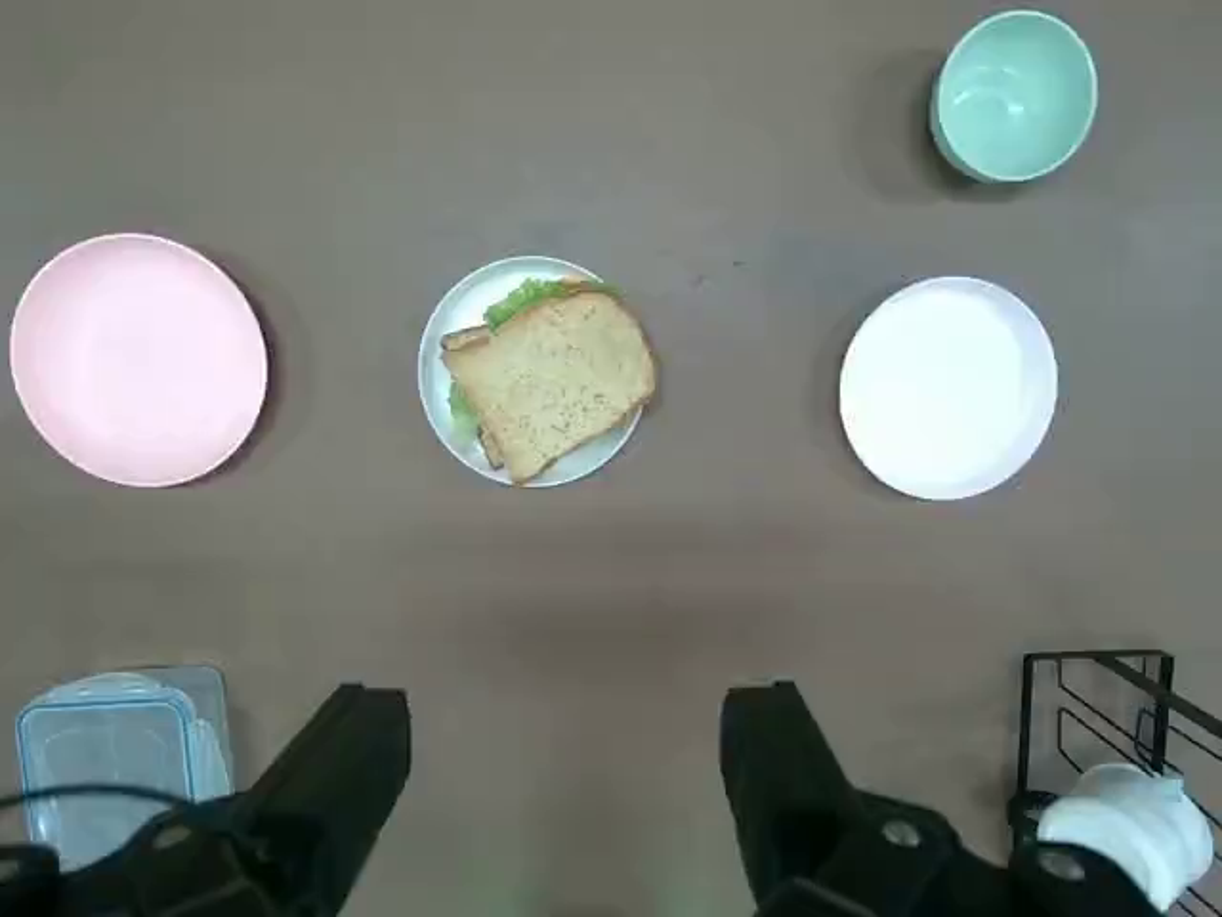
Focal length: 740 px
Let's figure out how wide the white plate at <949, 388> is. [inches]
It's about 7.3 inches across.
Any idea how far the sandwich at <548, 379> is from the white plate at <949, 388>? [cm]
Estimated: 33.9 centimeters.
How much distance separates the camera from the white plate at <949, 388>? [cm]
The depth is 62.1 centimeters.
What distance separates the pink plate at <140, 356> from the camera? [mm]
Approximately 598 millimeters.
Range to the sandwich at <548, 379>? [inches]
Its depth is about 21.7 inches.
